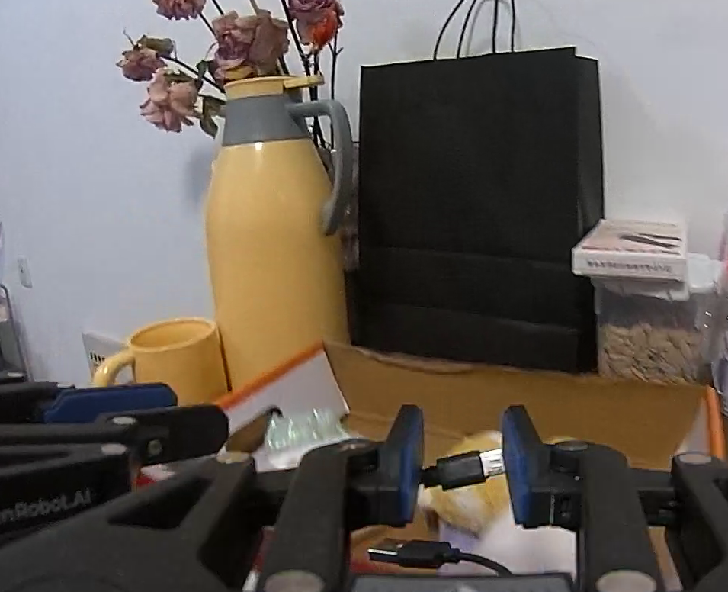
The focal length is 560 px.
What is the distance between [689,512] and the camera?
72 mm

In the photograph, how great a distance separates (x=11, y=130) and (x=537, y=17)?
153.0cm

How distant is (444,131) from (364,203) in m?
0.128

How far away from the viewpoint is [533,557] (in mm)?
231

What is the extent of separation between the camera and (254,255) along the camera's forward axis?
0.533 m

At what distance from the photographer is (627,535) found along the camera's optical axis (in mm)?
63

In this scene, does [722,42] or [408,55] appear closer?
[722,42]

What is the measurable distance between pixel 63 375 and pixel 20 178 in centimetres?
58.7

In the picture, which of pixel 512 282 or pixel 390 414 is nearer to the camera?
pixel 390 414

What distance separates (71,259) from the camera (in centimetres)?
131.6

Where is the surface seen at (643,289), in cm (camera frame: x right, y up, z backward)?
(23.8, 0.5, -44.3)

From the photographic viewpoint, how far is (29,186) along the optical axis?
1.391 metres

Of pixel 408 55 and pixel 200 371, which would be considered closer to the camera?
pixel 200 371

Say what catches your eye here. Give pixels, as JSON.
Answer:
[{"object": "box", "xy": [522, 396]}, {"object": "black USB cable", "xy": [461, 468]}]

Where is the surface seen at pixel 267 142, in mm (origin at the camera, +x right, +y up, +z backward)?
(-96, 145, -526)

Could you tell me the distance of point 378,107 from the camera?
1.973ft

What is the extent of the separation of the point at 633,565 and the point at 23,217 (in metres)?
1.778

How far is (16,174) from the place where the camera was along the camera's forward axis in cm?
143.2
